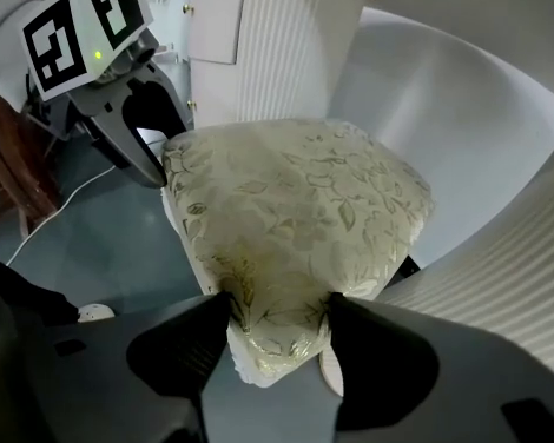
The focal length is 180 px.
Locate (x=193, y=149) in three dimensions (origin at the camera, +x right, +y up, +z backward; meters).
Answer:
(-0.080, 0.068, -0.154)

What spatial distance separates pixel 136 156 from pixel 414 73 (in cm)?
68.8

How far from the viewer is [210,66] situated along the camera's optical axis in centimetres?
27.5

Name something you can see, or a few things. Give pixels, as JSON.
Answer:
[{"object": "cushion", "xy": [294, 211]}]

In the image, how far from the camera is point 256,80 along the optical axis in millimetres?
262

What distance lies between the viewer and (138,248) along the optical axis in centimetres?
48.0

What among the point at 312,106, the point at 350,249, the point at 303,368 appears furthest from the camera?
the point at 303,368

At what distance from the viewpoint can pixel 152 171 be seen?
14.3cm

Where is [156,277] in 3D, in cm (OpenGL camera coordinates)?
(-34.1, -16.3, -44.6)

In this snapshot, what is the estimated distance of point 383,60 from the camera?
386 mm

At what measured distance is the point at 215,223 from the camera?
10.9 cm

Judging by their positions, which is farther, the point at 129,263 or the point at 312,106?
the point at 129,263

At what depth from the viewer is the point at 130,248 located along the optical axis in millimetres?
470

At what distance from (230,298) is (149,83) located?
0.21 meters

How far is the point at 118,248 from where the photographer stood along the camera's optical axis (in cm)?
45.7

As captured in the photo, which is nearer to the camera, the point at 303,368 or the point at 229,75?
the point at 229,75

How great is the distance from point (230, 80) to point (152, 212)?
50.8 centimetres

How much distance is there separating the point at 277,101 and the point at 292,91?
0.03m
